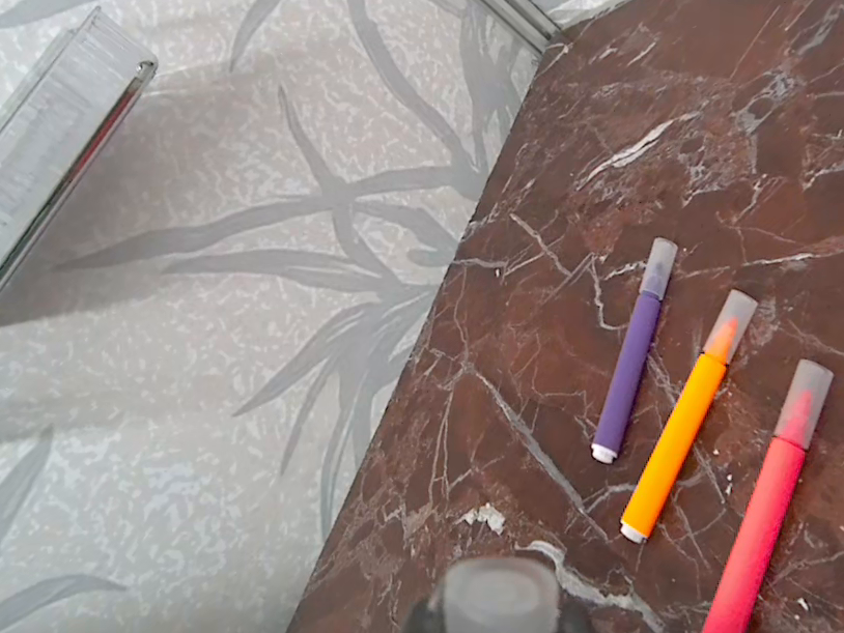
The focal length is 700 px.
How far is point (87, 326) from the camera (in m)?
0.608
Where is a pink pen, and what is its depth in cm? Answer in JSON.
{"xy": [738, 587], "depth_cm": 30.4}
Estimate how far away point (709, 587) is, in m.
0.327
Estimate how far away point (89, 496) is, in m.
0.604
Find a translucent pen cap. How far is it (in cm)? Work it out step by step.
Pixel: (815, 380)
Endpoints: (790, 440), (817, 364)
Size in the image = sqrt((817 - 790)**2 + (440 - 364)**2) = 81 px
Actual size ~ 3.6 cm
Depth = focal length * actual size / size in the image = 700 * 3.6 / 81 = 31.1 cm
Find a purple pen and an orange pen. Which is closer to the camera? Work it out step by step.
Purple pen: at (628, 372), depth ~ 42.3 cm
Orange pen: at (670, 454), depth ~ 36.8 cm
Depths: 36.8 < 42.3
Answer: orange pen
